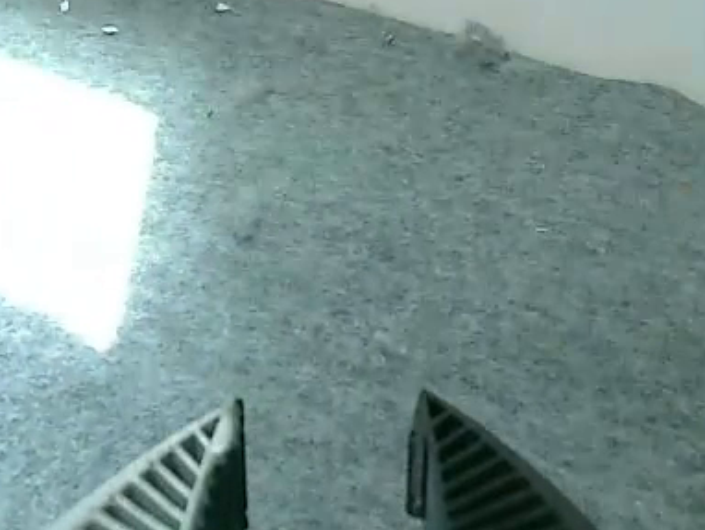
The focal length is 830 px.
**Question:** I'm wondering how far the spot at pixel (641, 120) is from the spot at pixel (309, 187). (Unit: mm) Roughly is fine.
**Answer:** Approx. 191mm

**Question:** i need the depth for the spot at pixel (309, 187)
(Unit: mm) Roughly is fine.
**Answer:** Approx. 393mm

**Question:** what is distance of the spot at pixel (59, 61) to the camera
(Unit: mm) Roughly is fine.
**Answer:** Approx. 478mm

**Question:** Determine the distance from the spot at pixel (351, 76) to the spot at pixel (493, 28). (Unit: mm) Roughly is fine.
**Answer:** Approx. 101mm

**Question:** the spot at pixel (106, 401) or the spot at pixel (493, 28) nearer to camera
**Answer:** The spot at pixel (106, 401)

